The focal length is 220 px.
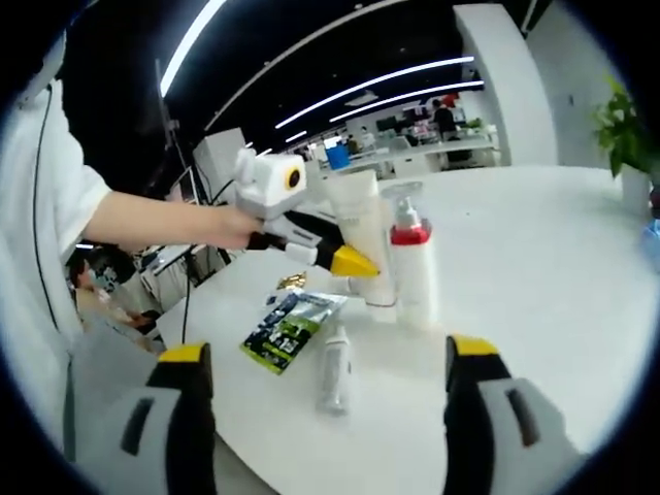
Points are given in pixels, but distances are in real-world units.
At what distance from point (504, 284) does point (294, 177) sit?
1.030ft

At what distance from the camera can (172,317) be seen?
0.474m

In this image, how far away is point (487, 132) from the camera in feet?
10.423

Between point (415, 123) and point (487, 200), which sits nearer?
point (487, 200)

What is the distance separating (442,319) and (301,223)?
0.217 metres

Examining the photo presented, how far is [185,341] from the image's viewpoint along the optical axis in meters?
0.351

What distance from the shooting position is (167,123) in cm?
42.1

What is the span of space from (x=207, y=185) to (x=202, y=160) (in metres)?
0.624

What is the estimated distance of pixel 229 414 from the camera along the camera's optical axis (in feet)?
0.607

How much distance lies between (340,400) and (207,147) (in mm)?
5201

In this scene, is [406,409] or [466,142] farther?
[466,142]

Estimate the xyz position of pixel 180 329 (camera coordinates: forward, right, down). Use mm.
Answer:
(401, -350, 199)

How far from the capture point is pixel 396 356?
21.0 cm

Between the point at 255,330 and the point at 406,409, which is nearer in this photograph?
the point at 406,409

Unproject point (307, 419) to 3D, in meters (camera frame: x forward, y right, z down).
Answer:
(0.168, -0.020, 0.176)

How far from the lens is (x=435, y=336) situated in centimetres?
21.1

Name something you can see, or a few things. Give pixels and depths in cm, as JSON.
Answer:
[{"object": "pump bottle", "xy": [414, 270], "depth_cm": 19.2}, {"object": "small bottle", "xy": [332, 368], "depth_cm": 19.3}]

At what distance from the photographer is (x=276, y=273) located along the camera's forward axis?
513 mm
